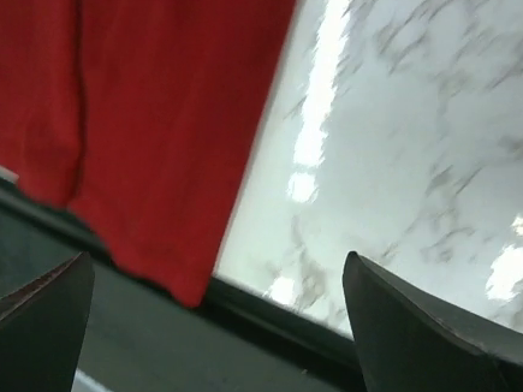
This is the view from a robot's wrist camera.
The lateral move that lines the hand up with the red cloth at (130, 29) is 43 mm left.
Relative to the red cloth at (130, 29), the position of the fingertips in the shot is lower.
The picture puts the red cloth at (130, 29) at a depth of 235 mm.
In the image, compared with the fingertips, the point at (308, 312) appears lower.
